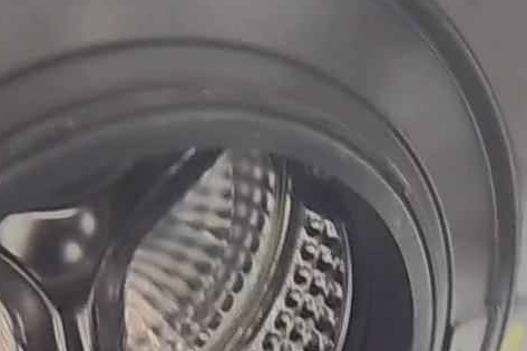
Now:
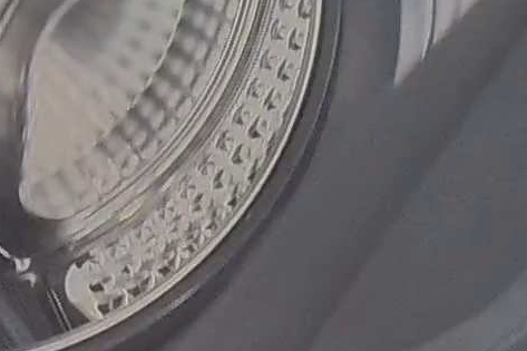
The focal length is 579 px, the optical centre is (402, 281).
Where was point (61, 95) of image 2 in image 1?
[146, 306]
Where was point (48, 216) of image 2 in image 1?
out of view
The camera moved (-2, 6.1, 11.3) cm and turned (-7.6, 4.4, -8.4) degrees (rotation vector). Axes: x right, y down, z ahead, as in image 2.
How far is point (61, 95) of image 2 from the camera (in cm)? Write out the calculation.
Match in image 1: (146, 306)
Lens distortion: too large to triangulate
Depth by eye ≈ 40.2 cm
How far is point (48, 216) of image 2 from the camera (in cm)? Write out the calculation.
Match in image 1: out of view, so can't triangulate
Depth by eye ≈ 45.4 cm
